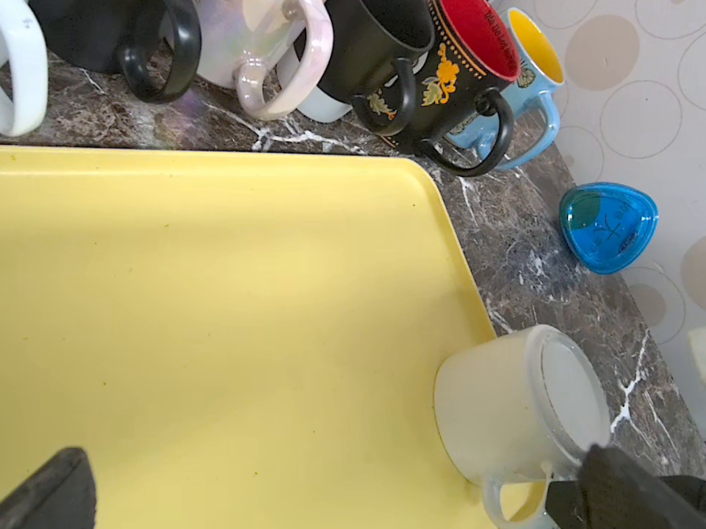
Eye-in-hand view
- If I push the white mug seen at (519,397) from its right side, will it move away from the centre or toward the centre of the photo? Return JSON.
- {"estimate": "toward the centre"}
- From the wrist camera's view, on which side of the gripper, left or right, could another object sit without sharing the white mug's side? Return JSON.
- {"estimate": "left"}
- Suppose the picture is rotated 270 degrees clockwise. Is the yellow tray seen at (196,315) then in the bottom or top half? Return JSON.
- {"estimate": "bottom"}
